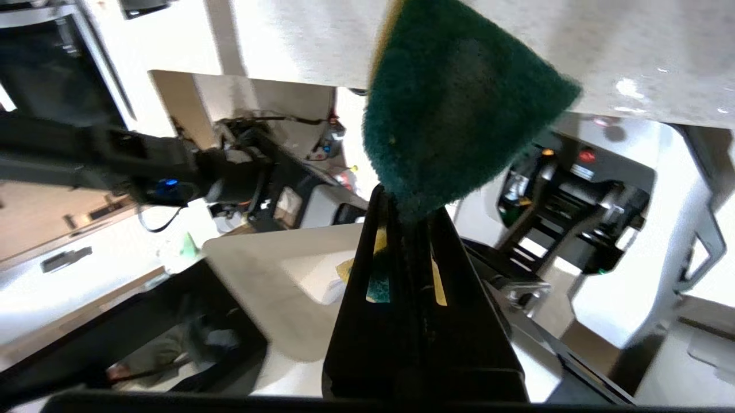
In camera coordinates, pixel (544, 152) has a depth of ninety-two centimetres.
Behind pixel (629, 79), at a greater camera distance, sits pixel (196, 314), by six centimetres.
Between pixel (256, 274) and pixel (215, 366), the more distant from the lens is pixel (256, 274).
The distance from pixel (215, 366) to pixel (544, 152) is ninety-one centimetres.
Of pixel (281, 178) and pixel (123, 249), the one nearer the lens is pixel (281, 178).
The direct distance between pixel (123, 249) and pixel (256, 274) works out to three hundred fourteen centimetres.
